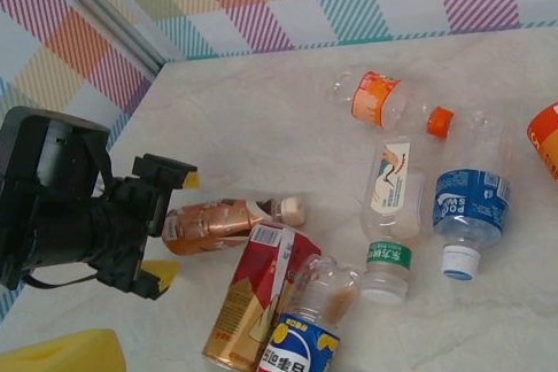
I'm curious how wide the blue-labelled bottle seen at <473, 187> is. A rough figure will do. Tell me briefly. Maybe 63 mm.
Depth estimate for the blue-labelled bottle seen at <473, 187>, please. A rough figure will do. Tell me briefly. Around 385 mm.
